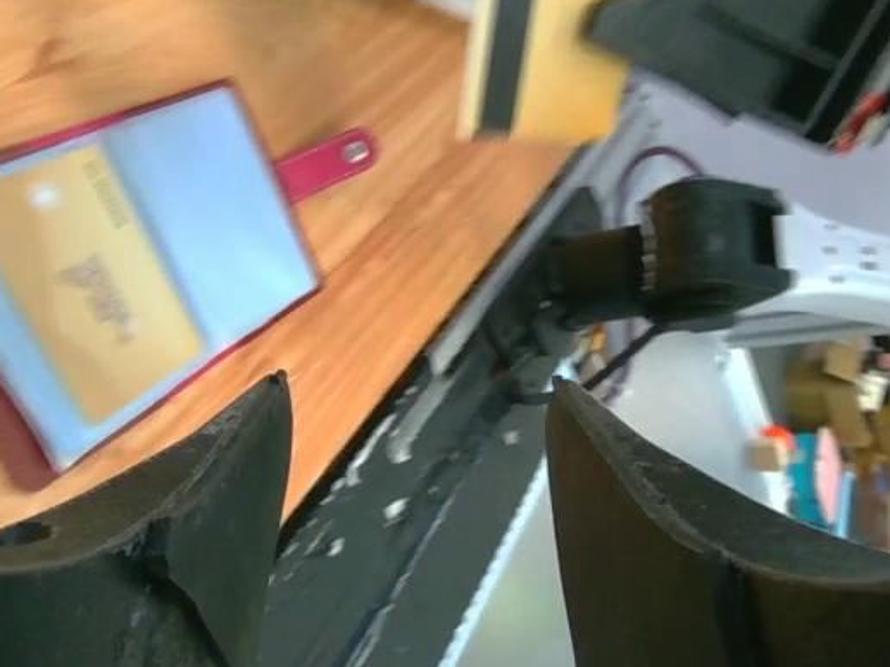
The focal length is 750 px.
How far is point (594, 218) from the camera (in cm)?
58.9
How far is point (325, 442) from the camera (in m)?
0.346
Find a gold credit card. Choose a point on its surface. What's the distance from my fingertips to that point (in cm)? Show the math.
Where the fingertips would meet: pixel (420, 393), depth ≈ 14.9 cm
Gold credit card: pixel (56, 224), depth ≈ 25.1 cm
Ahead = object depth - fingertip depth = 25.1 - 14.9 = 10.2 cm
Right of the fingertips ≈ -12.4 cm
Down from the fingertips ≈ -4.5 cm
Total distance = √(ahead² + right² + down²) = √(10.2² + (-12.4)² + (-4.5)²) = 16.7 cm
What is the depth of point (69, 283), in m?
0.251
